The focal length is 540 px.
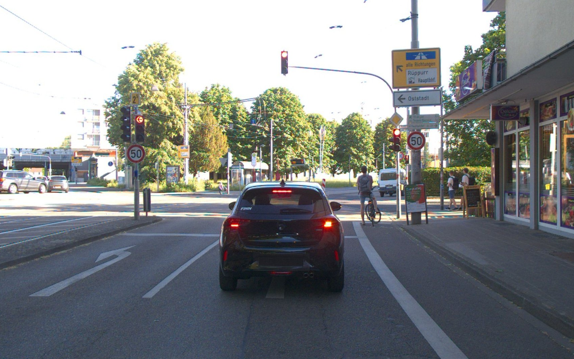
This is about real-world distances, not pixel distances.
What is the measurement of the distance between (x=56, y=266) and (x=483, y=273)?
6970 mm

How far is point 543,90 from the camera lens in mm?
12394

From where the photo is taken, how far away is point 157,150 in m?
60.1

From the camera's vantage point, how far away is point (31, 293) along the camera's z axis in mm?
7213

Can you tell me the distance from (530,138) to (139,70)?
4948cm

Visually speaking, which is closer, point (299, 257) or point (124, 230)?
point (299, 257)

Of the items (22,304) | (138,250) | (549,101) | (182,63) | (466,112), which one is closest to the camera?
(22,304)

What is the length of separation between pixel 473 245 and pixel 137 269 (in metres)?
6.56

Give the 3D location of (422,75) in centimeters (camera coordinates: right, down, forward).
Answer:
(436, -318, 1737)

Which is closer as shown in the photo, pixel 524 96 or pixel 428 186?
pixel 524 96

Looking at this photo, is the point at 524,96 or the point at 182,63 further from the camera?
the point at 182,63

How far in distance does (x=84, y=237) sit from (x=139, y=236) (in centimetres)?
182

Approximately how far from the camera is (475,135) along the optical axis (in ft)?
132

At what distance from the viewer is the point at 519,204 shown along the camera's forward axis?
15.2 metres

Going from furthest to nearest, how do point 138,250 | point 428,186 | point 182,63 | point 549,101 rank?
point 182,63, point 428,186, point 549,101, point 138,250

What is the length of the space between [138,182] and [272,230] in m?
61.7

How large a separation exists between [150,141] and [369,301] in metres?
57.9

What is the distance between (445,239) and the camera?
1248cm

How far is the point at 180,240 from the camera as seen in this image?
13.0m

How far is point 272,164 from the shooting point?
7650 cm

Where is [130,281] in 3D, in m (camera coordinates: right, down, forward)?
(-2.30, 1.42, 8.04)

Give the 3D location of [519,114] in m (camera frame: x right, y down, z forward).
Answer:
(6.54, -1.75, 15.12)

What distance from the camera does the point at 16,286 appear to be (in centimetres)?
766
